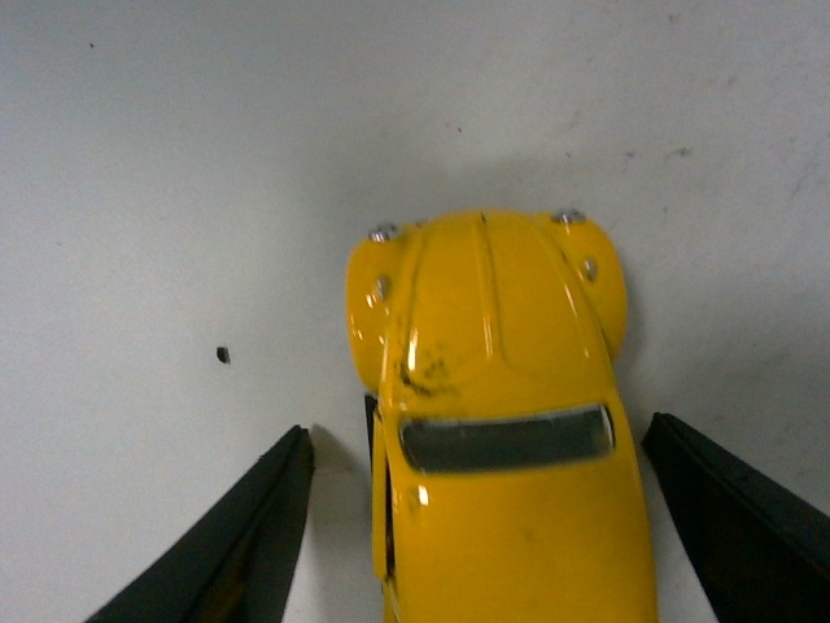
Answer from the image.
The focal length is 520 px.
To line the hand up with the yellow beetle toy @ (501, 415), how far left or right, and how far up or down (centimetres)?
0.5 centimetres right; 1.8 centimetres up.

